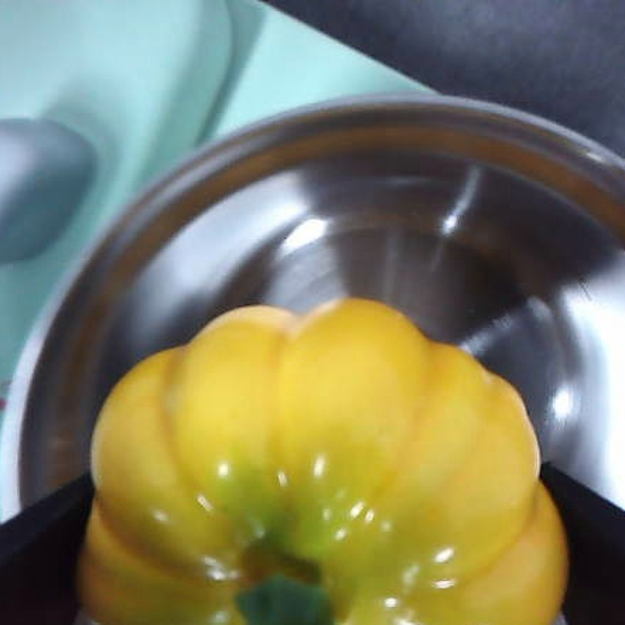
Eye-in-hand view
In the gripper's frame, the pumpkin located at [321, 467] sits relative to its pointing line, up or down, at 0.024 metres up.
